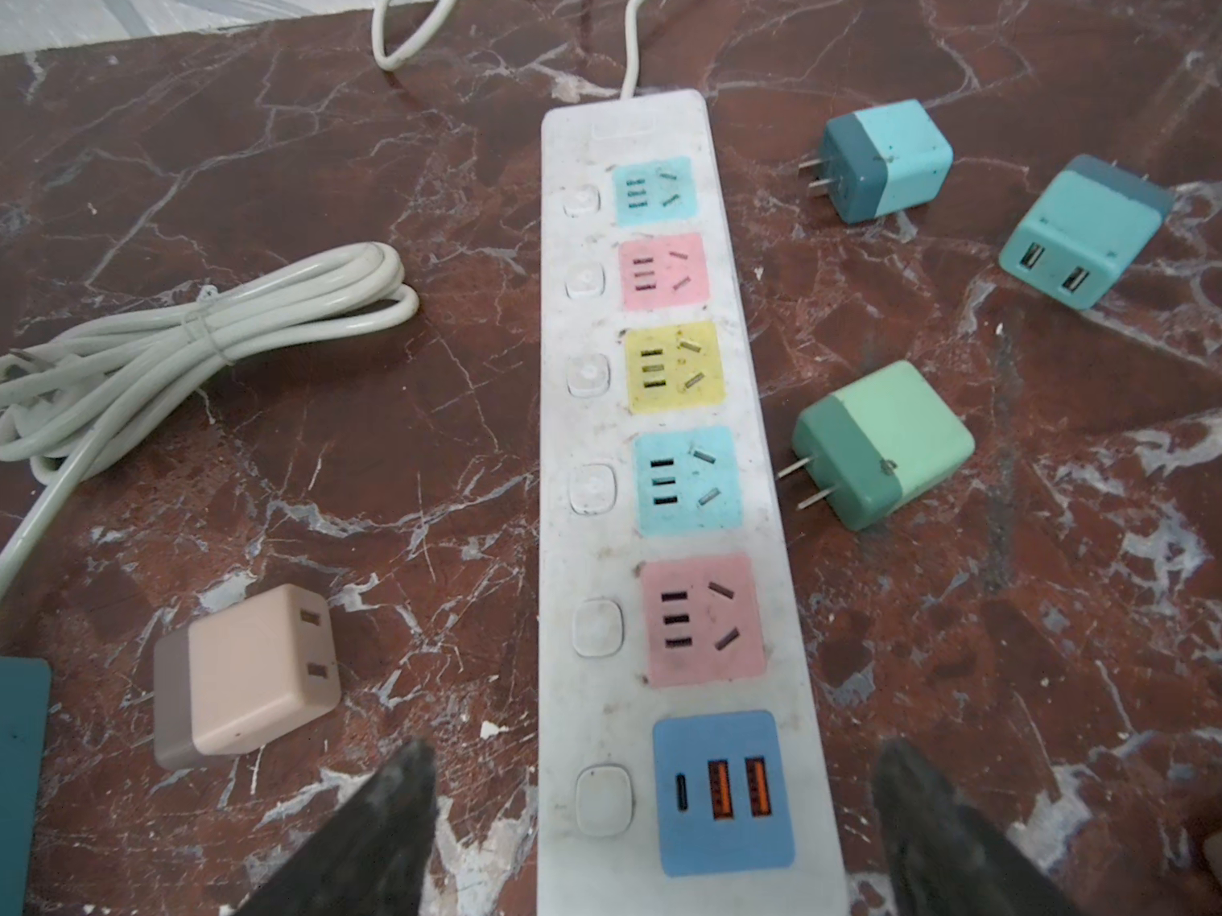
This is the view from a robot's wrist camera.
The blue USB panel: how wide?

3.4 centimeters

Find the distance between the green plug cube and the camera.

18.3 centimeters

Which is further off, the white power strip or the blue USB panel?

the white power strip

